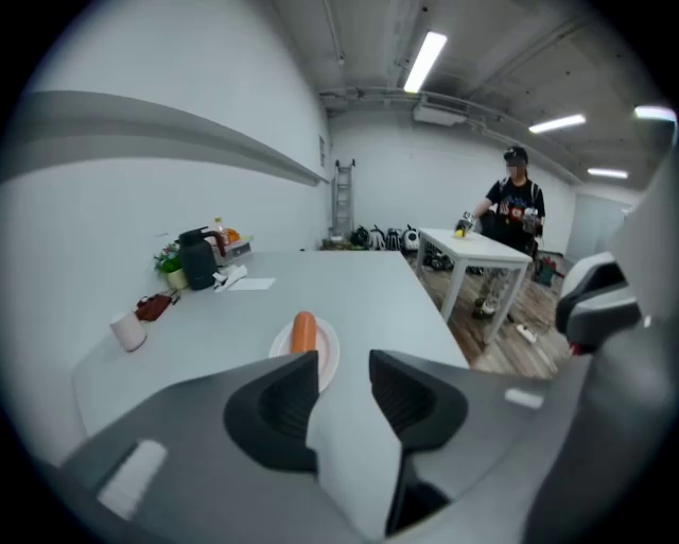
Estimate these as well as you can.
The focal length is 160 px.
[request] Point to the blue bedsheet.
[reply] Not in the image.
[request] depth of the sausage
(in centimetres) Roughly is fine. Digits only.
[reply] 27
